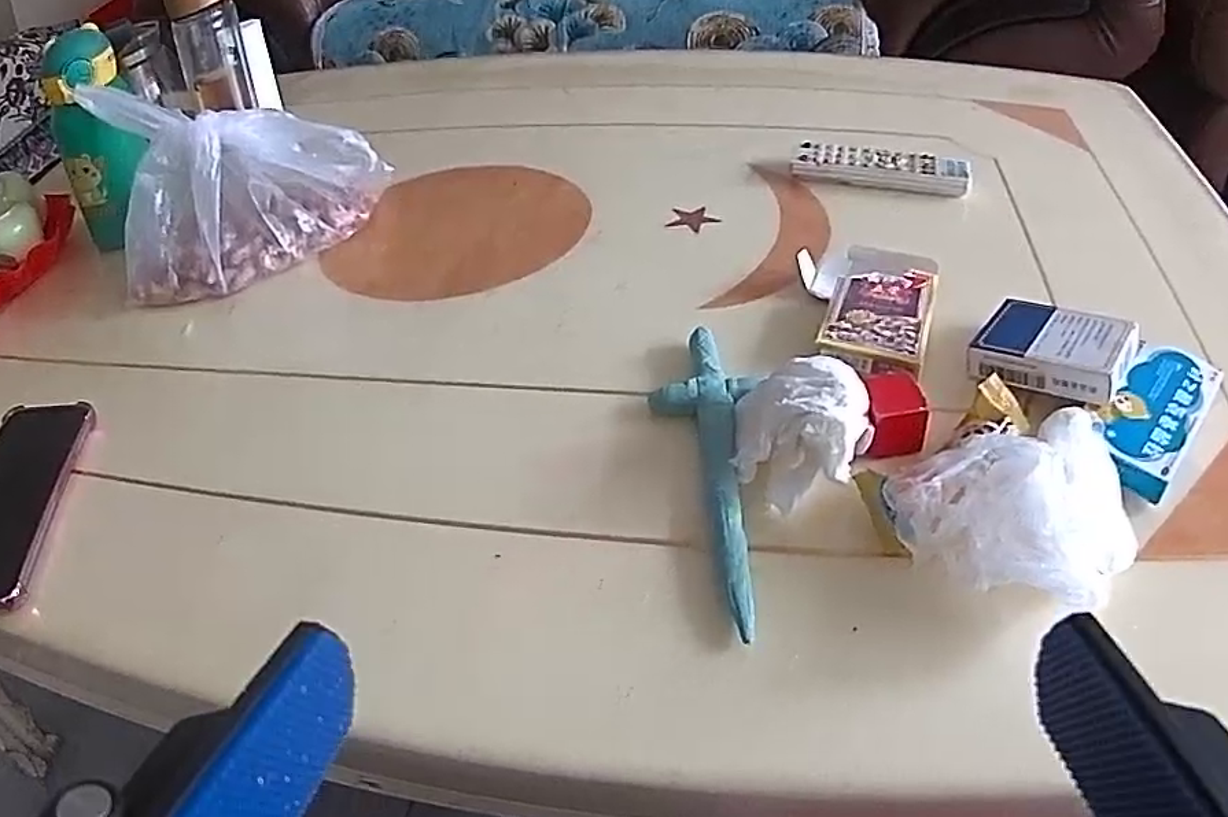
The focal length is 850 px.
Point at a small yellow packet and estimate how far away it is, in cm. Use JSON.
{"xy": [999, 402], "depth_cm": 42.1}
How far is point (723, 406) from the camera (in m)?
0.434
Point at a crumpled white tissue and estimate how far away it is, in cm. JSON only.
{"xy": [801, 424], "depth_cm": 37.8}
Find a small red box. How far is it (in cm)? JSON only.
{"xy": [896, 411], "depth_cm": 40.7}
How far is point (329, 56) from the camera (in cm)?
131.6
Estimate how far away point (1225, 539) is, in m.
0.372
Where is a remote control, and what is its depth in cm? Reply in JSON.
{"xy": [882, 166], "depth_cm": 63.0}
